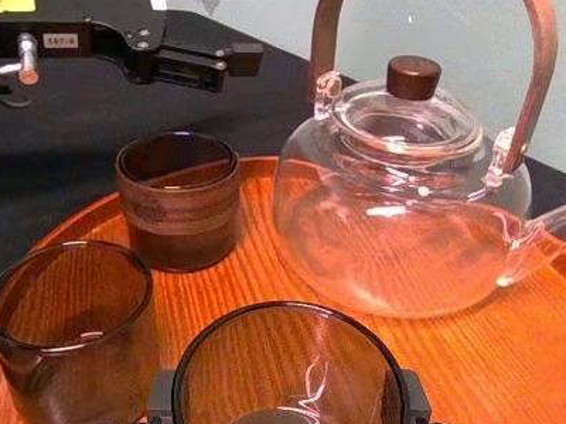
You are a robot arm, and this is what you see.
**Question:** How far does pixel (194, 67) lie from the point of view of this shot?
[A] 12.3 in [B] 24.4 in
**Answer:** [A]

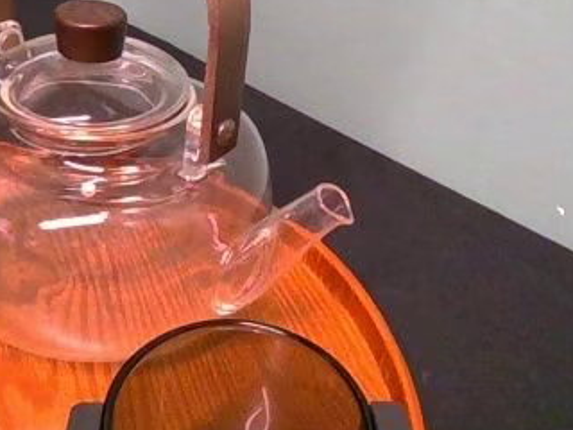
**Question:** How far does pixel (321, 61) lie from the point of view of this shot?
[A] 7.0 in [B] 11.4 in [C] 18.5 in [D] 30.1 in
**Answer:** [C]

